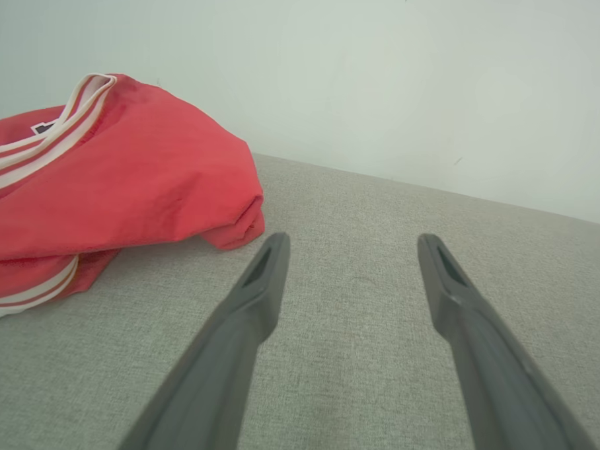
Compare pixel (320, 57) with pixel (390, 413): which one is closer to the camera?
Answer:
pixel (390, 413)
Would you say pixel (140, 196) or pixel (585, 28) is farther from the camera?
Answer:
pixel (585, 28)
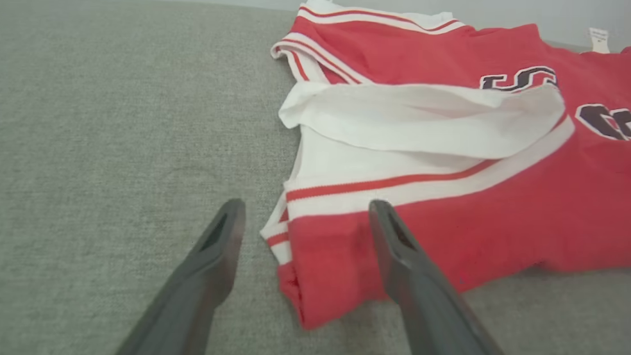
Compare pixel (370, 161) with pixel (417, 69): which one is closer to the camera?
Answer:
pixel (370, 161)
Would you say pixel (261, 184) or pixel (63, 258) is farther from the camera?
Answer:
pixel (261, 184)
